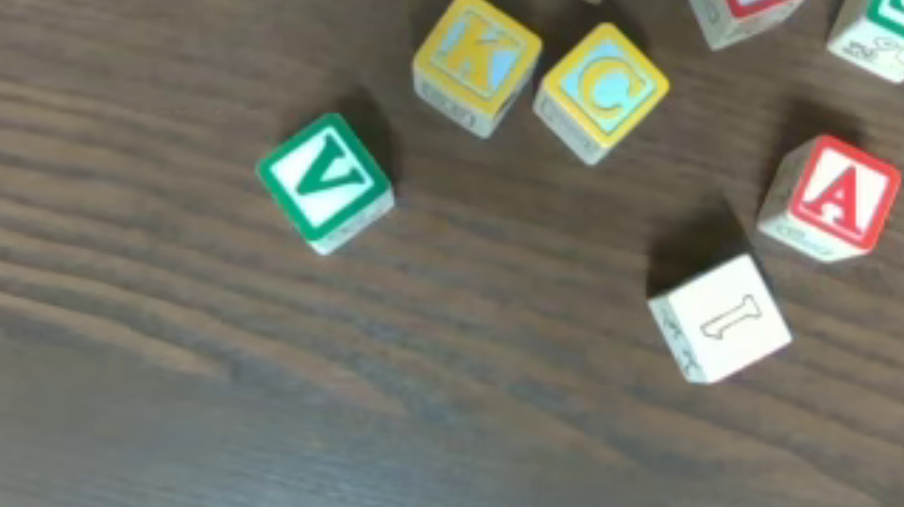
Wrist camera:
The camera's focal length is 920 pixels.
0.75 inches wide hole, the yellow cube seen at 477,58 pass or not No.
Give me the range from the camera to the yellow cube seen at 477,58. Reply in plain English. Looks like 11.1 inches.
